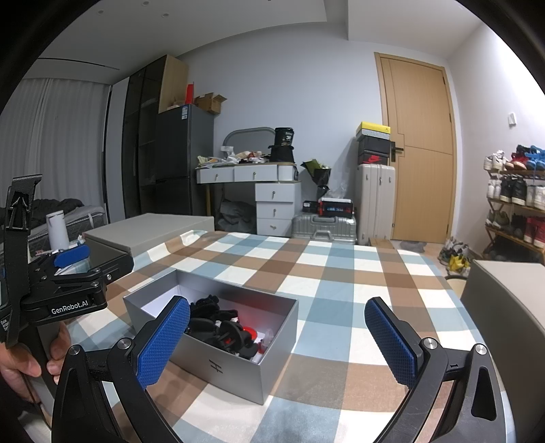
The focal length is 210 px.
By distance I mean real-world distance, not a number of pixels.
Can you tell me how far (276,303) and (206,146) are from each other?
227.3cm

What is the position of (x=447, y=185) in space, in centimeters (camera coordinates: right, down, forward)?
(182.1, -54.6, 167.0)

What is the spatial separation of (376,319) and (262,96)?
7.892 feet

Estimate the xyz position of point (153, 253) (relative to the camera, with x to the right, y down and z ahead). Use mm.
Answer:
(-311, 42, 456)

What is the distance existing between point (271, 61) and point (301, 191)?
156.7 centimetres

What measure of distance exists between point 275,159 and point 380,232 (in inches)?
42.02

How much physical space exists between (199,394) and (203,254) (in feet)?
1.269

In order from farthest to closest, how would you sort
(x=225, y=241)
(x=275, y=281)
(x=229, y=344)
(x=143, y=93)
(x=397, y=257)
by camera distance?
(x=143, y=93) → (x=225, y=241) → (x=397, y=257) → (x=275, y=281) → (x=229, y=344)

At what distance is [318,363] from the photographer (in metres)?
0.191

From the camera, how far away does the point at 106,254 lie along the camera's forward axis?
0.462 meters

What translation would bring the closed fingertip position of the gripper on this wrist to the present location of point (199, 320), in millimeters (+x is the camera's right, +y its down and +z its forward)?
(-82, 49, 63)

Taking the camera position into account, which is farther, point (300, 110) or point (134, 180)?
point (134, 180)

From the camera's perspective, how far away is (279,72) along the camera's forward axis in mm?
1777

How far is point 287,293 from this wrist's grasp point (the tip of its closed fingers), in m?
0.215

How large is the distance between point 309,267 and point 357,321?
18.8 centimetres

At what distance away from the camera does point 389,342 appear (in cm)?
7.5

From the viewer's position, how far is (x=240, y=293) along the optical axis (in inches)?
9.21

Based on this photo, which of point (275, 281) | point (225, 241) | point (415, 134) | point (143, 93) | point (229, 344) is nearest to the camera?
point (229, 344)

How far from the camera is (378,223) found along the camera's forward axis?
4.993 feet

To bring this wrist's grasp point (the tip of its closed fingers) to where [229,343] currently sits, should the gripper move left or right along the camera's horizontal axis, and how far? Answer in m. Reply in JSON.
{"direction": "left", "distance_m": 0.046}

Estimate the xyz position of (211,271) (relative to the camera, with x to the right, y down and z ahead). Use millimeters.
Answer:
(-137, 70, 410)

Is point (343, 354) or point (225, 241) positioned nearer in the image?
point (343, 354)

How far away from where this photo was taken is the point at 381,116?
1681 mm

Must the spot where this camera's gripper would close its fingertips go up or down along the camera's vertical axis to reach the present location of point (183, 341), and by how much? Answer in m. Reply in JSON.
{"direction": "down", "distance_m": 0.054}

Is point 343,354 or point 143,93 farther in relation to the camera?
point 143,93

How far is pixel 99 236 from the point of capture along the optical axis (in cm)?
48.1

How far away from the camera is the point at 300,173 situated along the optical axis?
200.2 centimetres
